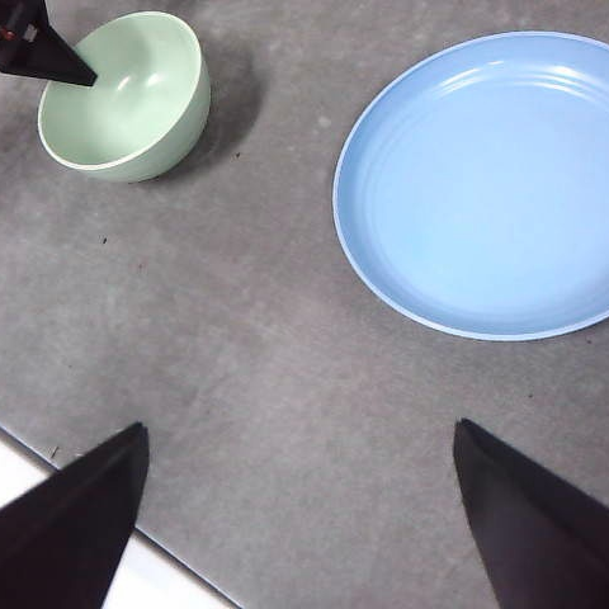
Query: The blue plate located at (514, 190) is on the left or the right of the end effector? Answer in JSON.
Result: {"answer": "right"}
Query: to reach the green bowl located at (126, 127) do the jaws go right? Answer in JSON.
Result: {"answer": false}
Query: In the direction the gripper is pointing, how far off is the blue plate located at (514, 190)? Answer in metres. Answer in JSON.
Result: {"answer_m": 0.243}
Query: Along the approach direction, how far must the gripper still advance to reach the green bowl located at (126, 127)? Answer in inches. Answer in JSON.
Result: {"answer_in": 14.8}
